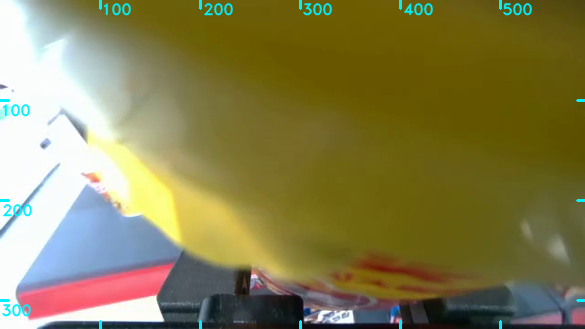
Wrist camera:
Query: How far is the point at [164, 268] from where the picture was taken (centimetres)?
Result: approx. 36.4 centimeters
